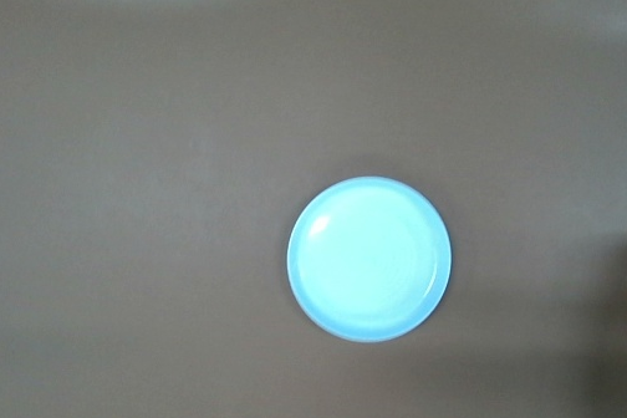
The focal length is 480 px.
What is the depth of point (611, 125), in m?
0.542
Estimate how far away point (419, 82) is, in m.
0.548
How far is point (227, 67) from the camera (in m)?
0.557
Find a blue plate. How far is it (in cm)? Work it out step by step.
Pixel: (368, 251)
Edges: (369, 177), (369, 341)
Apparent size = 341 - 177 = 164 px
Physical size ≈ 18.8 cm
Distance from the camera = focal length * physical size / apparent size = 480 * 18.8 / 164 = 55.0 cm
